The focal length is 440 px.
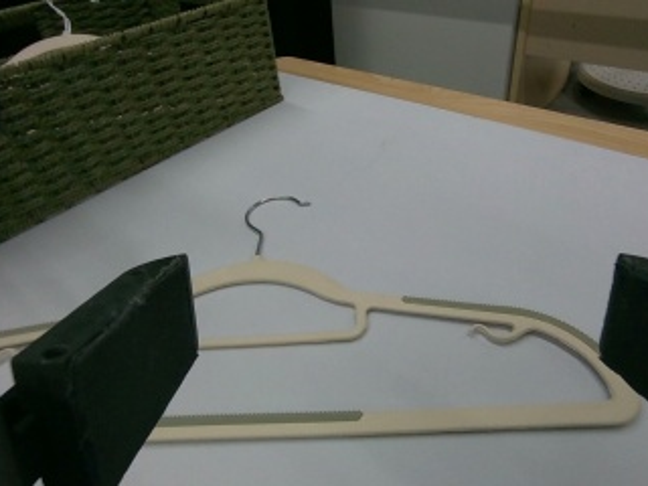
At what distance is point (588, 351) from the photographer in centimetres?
22.2

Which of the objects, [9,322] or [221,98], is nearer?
[9,322]

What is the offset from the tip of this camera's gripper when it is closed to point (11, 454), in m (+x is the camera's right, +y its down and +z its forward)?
(-0.053, 0.018, -0.059)

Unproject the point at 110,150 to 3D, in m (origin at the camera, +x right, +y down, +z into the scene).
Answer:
(-0.192, -0.083, 0.412)

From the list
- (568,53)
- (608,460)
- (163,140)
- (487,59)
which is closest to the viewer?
(608,460)

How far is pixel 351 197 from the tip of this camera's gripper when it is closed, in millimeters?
257

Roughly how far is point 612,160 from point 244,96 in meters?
0.37

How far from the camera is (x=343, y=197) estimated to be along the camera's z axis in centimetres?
36.6

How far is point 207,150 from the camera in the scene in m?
0.46

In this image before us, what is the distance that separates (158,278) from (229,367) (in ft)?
0.60

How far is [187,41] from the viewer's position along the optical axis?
0.43 meters

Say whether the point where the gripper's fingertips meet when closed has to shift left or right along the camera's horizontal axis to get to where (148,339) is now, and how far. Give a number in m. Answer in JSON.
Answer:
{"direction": "left", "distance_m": 0.047}

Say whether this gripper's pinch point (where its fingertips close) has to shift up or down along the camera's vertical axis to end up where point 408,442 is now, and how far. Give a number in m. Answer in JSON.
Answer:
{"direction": "down", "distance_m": 0.087}

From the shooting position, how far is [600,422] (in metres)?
0.19

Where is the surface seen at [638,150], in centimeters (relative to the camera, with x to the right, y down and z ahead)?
(29.8, -8.7, 39.2)

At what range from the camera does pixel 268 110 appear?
1.700 ft

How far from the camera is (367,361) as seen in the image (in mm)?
241

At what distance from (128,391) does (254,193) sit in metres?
0.33

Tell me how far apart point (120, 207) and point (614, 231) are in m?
0.39

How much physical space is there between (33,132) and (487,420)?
387mm

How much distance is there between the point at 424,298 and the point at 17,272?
0.988 feet

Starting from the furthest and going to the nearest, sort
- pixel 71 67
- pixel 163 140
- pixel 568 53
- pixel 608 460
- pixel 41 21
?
1. pixel 568 53
2. pixel 41 21
3. pixel 163 140
4. pixel 71 67
5. pixel 608 460

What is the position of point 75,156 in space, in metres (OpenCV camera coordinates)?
(-0.212, -0.074, 0.393)

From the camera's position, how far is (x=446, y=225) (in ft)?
1.05

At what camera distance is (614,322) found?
84 mm

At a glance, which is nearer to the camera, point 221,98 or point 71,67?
point 71,67
